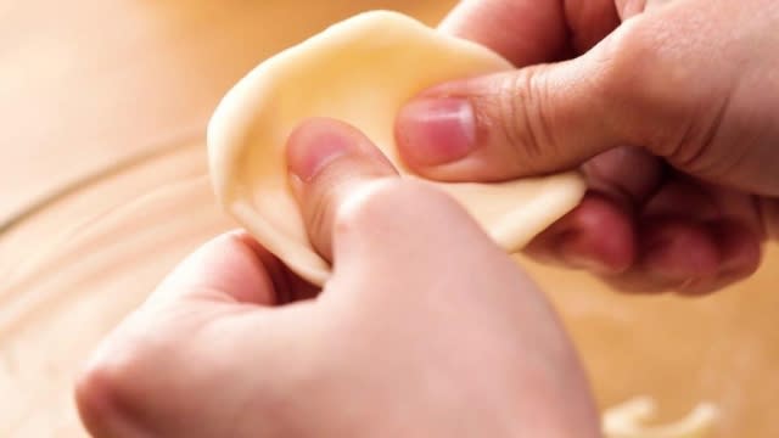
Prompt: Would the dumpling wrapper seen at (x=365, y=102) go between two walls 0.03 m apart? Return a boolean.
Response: False

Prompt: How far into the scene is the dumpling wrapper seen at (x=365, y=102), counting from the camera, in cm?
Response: About 39.0 cm from the camera.

